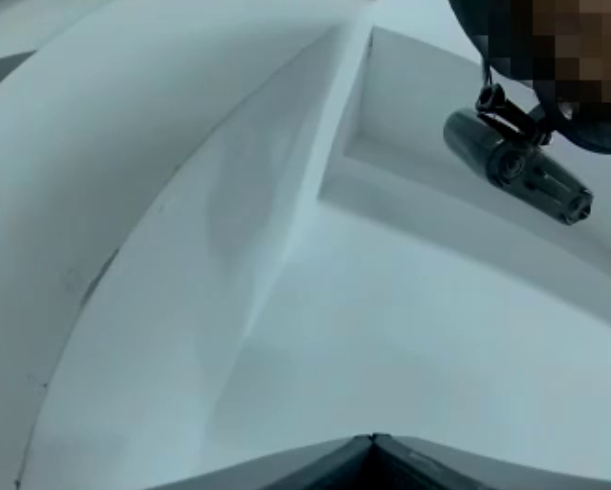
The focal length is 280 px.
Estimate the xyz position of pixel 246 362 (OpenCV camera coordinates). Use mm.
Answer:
(-61, 113, 263)

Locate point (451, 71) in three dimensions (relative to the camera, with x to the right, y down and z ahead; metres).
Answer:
(0.156, -0.208, 0.281)

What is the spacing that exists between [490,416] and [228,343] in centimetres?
28.2

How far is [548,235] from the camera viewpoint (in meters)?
0.334

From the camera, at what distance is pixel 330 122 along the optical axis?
0.296 metres

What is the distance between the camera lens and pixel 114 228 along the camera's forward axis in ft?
0.391

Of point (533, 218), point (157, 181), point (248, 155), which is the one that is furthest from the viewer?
point (533, 218)

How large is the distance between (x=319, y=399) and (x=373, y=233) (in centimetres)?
19.8

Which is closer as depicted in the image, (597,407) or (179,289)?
(179,289)

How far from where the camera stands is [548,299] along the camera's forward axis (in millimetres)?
286

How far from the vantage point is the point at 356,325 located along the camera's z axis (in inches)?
10.99

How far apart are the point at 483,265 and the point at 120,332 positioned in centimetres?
36.5

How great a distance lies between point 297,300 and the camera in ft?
0.963

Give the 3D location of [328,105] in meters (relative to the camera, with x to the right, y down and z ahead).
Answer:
(0.019, -0.138, 0.272)

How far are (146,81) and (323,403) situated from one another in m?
0.300

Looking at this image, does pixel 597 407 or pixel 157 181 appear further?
pixel 597 407

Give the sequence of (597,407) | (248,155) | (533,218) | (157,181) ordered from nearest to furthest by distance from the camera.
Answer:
(157,181) < (248,155) < (597,407) < (533,218)

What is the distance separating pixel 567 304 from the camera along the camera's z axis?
11.03 inches

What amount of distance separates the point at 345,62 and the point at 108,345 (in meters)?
0.296

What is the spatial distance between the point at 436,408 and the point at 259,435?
0.591 feet

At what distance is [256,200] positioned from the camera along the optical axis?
0.207 metres

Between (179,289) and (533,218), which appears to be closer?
(179,289)

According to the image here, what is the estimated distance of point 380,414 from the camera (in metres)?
0.233
